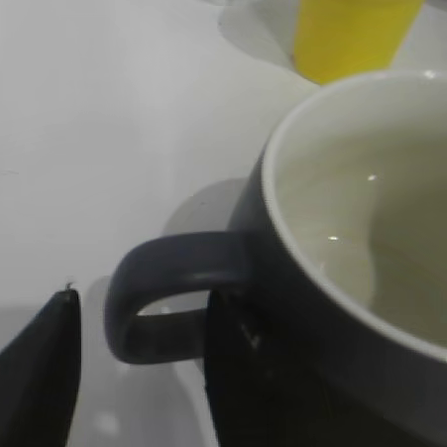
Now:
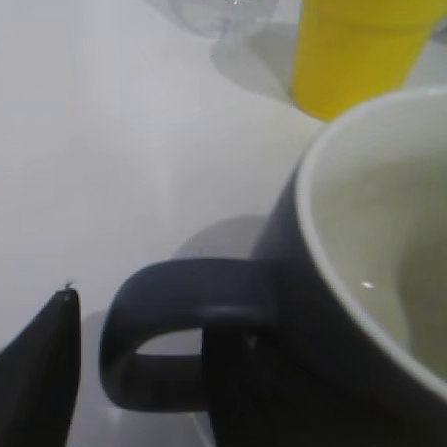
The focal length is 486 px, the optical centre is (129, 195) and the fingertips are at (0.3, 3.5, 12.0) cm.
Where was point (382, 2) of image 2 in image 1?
out of view
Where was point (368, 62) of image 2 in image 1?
[361, 33]
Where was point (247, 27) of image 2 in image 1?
out of view
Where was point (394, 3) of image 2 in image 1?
out of view
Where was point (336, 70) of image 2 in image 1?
[332, 40]
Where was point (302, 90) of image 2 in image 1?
[302, 58]
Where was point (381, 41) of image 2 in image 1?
[372, 14]
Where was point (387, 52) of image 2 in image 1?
[378, 23]
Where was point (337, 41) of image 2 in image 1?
[332, 13]
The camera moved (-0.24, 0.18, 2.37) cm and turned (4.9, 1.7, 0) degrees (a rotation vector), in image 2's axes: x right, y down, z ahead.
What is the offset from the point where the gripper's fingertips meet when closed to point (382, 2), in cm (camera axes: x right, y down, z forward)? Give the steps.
Match in image 1: out of view, so can't triangulate
Depth ≈ 17.7 cm
Right of the camera ≈ 9.1 cm
Down from the camera ≈ -6.9 cm
Offset = (right, down, depth) - fingertips = (9.1, -6.9, 17.7) - (0.3, 3.5, 12.0) = (8.8, -10.4, 5.7) cm
Would the fingertips close on that exact spot? no
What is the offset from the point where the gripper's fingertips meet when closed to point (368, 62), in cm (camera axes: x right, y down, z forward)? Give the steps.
Match in image 1: (361, 33)
Lens distortion: small
Corrected for the turn = (361, 33) rotated by (-4.9, -1.7, 0) degrees = (338, 80)
Parallax in x = 338 - 368 = -30 px
Pixels from centre = 338 - 129 = 209 px
Depth = (focal length · move right - pixels from centre · move ahead) / parallax = (486 · (-0.24) - 209 · 2.37) / (-30) = (-116.64 - 495.33) / (-30) = -611.97 / (-30) = 20.4 cm
Right of the camera ≈ 9.9 cm
Down from the camera ≈ -5.5 cm
Offset = (right, down, depth) - fingertips = (9.9, -5.5, 20.4) - (0.3, 3.5, 12.0) = (9.6, -9.0, 8.4) cm
Would the fingertips close on that exact spot? no
